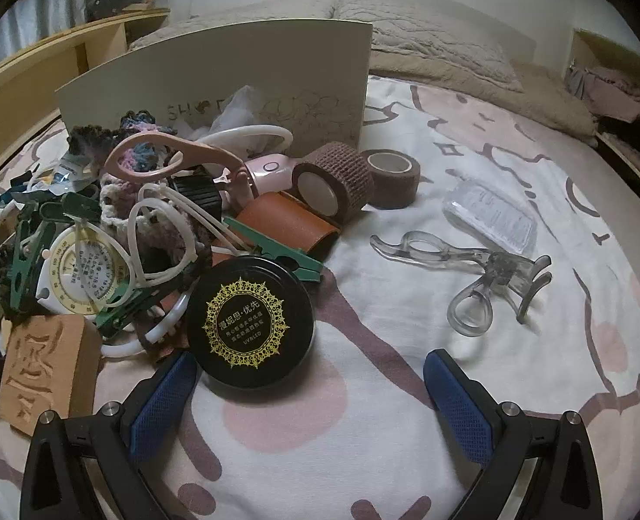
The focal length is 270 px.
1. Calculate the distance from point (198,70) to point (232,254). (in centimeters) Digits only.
14.5
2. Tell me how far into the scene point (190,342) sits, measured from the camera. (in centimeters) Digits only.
8.2
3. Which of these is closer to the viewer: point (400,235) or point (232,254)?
point (232,254)
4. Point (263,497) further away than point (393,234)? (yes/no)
no
